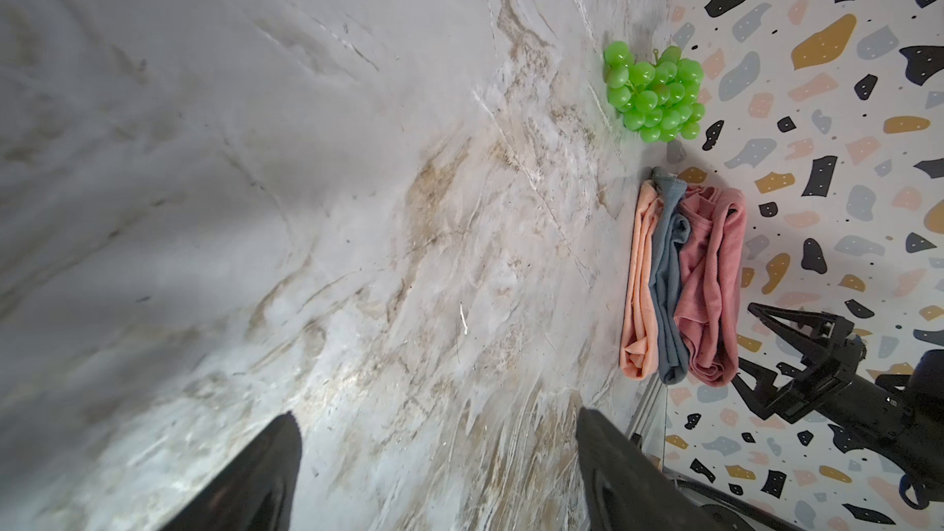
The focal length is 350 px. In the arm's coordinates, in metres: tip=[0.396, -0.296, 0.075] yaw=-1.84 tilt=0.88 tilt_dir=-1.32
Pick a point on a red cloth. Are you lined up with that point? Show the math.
Red cloth: at (714, 210)
Where the gripper would land, going straight down: (325, 365)
Error right in the image ≈ 0.434 m
Error up in the image ≈ 0.050 m
Image right, in the arm's axes = (cos(yaw), sin(yaw)) = (cos(-1.84), sin(-1.84)) = (-0.266, -0.964)
Image up, in the arm's axes = (-sin(yaw), cos(yaw)) = (0.964, -0.266)
Move = error right × image right + error up × image up = 0.434 × (-0.266, -0.964) + 0.050 × (0.964, -0.266) = (-0.067, -0.432) m
Goal = tip + move = (0.396, -0.296) + (-0.067, -0.432) = (0.329, -0.728) m
Distance to move = √((-0.067)² + (-0.432)²) = 0.437 m
Lined up (within 0.02 m)? 0.437 ≥ 0.02, so no
